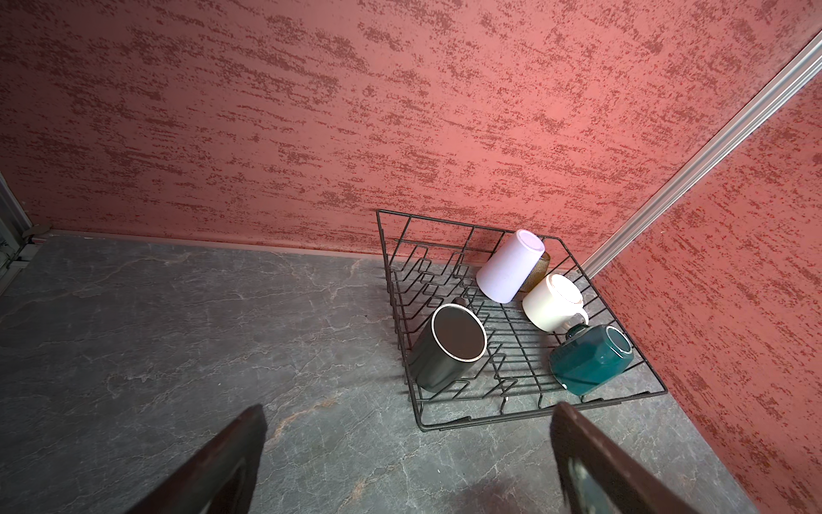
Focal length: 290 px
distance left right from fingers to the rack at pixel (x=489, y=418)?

Right by 0.127 m.

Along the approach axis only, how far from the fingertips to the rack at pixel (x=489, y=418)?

Around 0.224 m.

